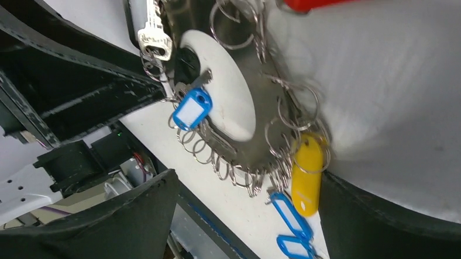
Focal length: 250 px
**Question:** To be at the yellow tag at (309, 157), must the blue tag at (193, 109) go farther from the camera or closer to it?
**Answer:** Closer.

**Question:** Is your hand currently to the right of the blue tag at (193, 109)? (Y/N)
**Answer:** Y.

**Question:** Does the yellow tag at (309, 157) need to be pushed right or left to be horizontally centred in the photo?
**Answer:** Left.

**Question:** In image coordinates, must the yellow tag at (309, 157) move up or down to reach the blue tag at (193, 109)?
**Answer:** Up.

